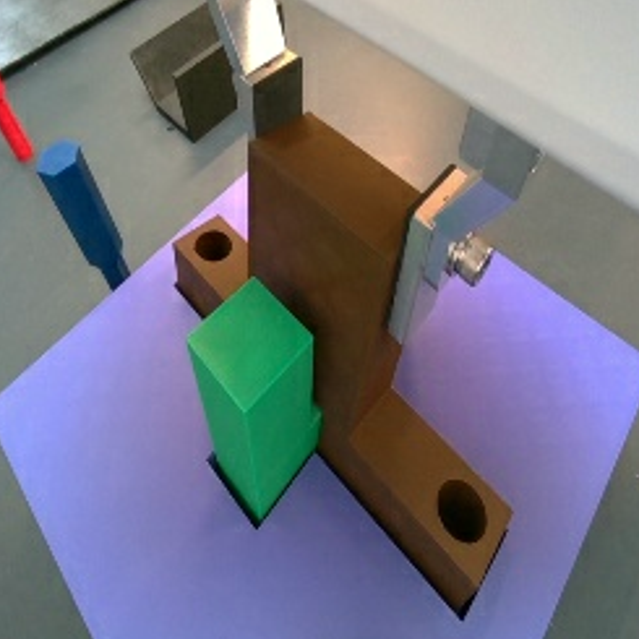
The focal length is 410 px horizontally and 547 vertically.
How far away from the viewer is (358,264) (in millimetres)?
129

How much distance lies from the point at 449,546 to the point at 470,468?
29mm

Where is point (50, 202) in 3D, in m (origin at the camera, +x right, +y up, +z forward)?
(-0.231, 0.076, 0.343)

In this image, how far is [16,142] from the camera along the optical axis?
0.36 metres

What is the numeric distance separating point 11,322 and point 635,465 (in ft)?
1.33

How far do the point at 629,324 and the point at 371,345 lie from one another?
8.64 inches

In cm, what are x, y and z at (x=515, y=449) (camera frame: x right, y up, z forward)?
(8.5, -4.2, 17.7)

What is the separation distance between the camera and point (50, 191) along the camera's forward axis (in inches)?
8.23

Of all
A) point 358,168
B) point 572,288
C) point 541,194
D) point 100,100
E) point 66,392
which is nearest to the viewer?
point 358,168

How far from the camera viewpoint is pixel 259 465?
14.1cm

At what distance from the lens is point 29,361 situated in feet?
0.89

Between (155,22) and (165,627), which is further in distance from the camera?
(155,22)

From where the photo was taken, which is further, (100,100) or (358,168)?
(100,100)

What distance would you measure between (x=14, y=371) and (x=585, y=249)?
15.85 inches

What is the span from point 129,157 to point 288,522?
1.006ft

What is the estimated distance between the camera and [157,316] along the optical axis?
21.7cm

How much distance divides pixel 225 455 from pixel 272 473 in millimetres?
19

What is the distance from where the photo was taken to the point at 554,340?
20.1cm

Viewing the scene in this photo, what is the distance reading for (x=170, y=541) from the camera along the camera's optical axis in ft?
0.54

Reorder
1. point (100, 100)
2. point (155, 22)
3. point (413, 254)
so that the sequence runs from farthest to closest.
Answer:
point (155, 22) > point (100, 100) > point (413, 254)

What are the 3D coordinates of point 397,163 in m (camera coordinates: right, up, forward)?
(0.065, 0.098, 0.344)

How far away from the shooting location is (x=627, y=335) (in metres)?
0.26

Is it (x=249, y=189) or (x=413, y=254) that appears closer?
(x=413, y=254)
